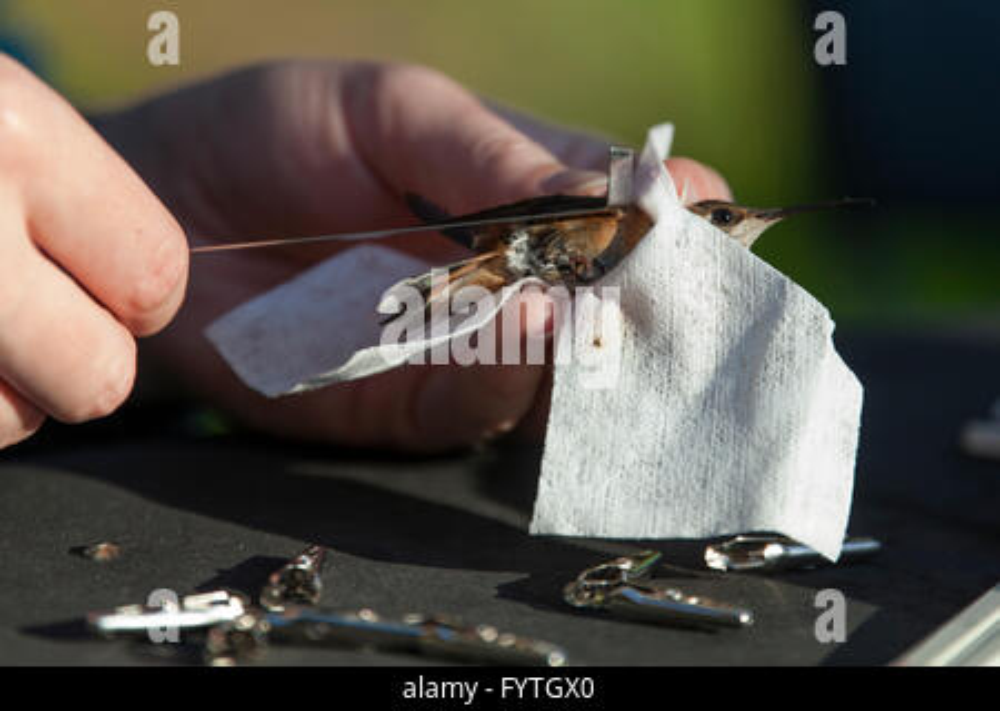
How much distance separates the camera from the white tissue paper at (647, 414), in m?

The white tissue paper at (647, 414) sits about 0.277 metres away.

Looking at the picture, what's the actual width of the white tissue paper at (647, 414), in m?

About 0.064 metres.

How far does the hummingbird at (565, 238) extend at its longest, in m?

0.080 metres.

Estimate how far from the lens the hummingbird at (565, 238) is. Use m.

The camera is 0.286 metres from the hummingbird at (565, 238).

